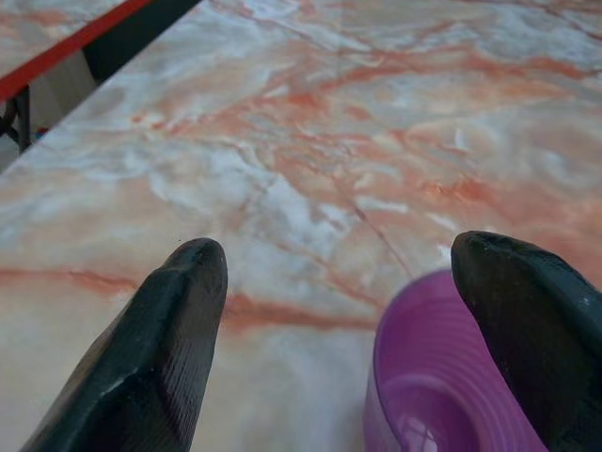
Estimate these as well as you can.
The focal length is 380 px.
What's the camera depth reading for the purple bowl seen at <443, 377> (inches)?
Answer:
7.2
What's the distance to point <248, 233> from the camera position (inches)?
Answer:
9.7
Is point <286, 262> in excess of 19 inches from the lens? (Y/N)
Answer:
N
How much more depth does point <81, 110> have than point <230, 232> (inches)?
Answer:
3.9
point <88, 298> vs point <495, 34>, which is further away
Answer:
point <495, 34>
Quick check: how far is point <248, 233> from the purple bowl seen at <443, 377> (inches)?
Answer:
5.4
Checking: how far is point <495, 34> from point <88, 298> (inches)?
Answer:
21.6
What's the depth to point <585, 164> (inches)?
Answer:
12.1
